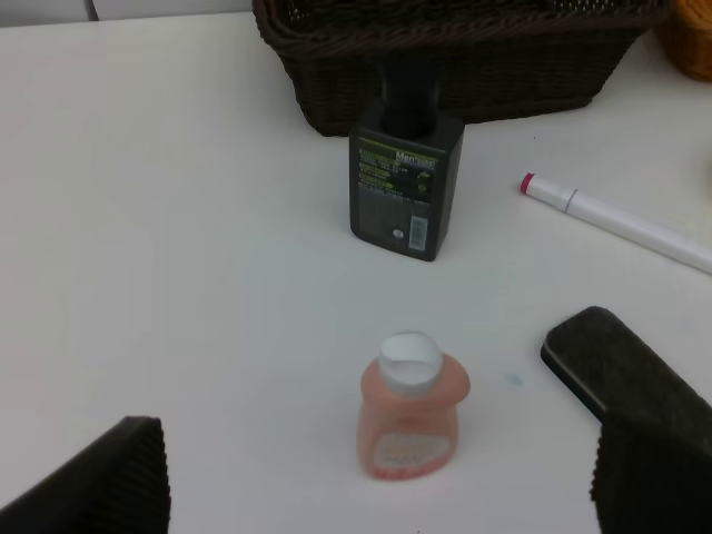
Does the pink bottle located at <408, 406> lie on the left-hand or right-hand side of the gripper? I'm going with right.
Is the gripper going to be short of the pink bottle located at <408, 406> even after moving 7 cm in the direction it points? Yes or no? yes
